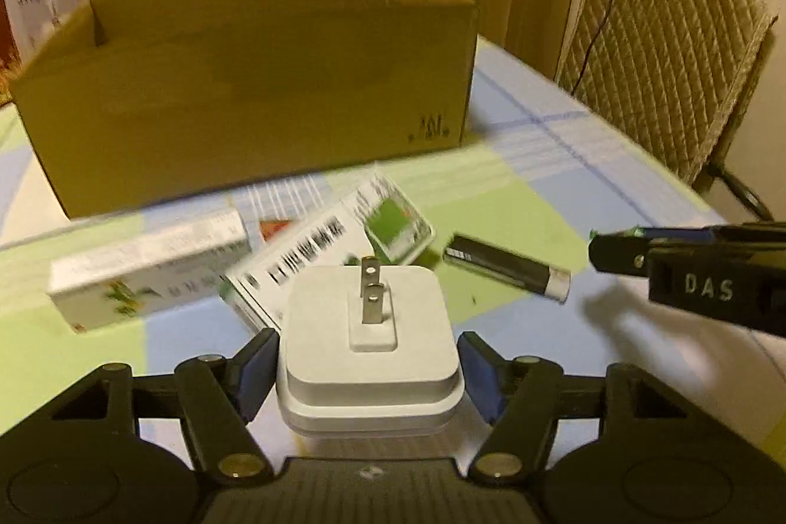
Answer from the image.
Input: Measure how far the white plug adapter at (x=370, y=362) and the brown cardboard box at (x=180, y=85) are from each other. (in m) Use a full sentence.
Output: distance from the white plug adapter at (x=370, y=362) to the brown cardboard box at (x=180, y=85) is roughly 0.226 m
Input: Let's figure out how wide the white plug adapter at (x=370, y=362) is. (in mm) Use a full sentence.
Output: The breadth of the white plug adapter at (x=370, y=362) is about 50 mm.
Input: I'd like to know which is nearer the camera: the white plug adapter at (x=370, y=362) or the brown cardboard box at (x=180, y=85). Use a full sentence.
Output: When the white plug adapter at (x=370, y=362) and the brown cardboard box at (x=180, y=85) are compared by distance to the camera, the closer is the white plug adapter.
